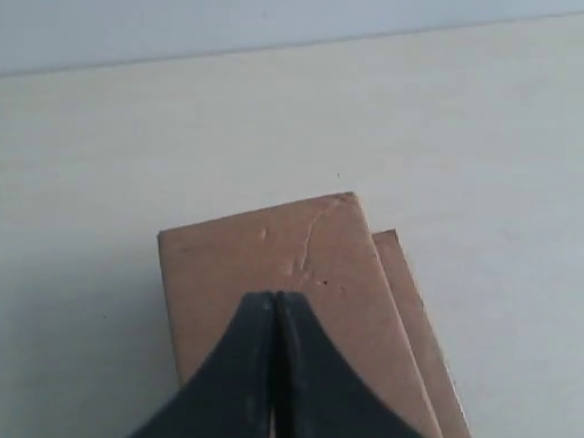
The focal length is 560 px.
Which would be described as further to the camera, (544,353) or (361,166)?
(361,166)

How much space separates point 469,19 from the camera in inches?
22.30

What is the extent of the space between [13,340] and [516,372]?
37.8 centimetres

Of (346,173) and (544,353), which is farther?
(346,173)

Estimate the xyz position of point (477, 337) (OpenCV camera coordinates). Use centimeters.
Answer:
(14.2, 9.1, 44.3)

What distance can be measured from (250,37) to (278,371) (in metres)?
0.482

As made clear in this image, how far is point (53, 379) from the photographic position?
414 mm

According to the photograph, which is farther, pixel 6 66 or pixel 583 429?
pixel 6 66

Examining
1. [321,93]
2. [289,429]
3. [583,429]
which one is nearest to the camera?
[289,429]

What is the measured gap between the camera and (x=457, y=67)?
1.794ft

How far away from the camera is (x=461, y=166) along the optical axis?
0.502 metres

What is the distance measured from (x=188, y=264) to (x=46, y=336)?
0.522 ft

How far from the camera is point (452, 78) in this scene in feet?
1.774

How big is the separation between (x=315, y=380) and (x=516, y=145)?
1.585 feet

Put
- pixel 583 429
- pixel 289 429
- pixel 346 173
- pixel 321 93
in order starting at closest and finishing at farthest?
pixel 289 429 < pixel 583 429 < pixel 346 173 < pixel 321 93

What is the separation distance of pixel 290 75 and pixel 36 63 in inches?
9.44

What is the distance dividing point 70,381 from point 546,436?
1.129 feet

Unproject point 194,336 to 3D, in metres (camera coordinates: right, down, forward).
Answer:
(-0.057, 0.068, 0.327)

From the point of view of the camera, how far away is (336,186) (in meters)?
0.489

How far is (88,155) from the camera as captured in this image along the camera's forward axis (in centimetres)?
48.8

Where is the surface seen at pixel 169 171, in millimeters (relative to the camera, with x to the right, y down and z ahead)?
(-108, -42, 486)

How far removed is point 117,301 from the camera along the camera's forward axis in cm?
43.8

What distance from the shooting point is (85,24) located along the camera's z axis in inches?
18.86
